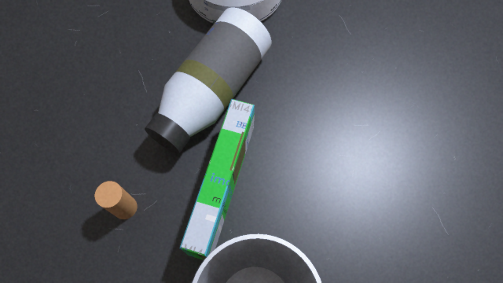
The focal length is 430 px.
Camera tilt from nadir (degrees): 21
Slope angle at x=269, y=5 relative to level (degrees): 90
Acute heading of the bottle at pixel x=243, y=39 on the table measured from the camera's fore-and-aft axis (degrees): 32
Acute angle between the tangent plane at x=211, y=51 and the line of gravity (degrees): 83
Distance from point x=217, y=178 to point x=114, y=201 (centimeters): 7
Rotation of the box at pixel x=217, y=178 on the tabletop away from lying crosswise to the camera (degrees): 74
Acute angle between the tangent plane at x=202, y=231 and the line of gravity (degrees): 90
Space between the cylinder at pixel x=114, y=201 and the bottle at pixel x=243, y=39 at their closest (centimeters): 4
